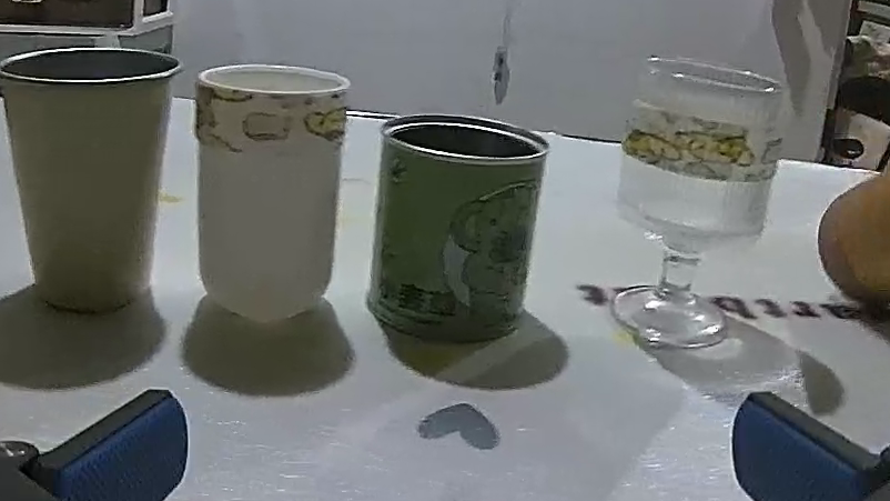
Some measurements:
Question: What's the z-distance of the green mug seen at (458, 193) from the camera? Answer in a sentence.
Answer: It's 32.8 cm away.

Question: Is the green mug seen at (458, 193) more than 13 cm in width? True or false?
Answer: False

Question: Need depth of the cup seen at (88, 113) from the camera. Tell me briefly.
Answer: About 29.5 cm from the camera.

